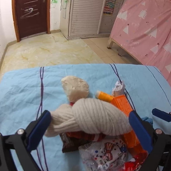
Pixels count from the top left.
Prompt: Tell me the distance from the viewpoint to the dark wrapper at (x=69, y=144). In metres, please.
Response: 0.129 m

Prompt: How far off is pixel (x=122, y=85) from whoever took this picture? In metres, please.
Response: 0.203 m

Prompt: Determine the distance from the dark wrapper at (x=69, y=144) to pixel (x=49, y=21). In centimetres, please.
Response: 254.8 cm

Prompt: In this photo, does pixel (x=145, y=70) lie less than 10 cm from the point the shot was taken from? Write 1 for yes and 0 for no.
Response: 0

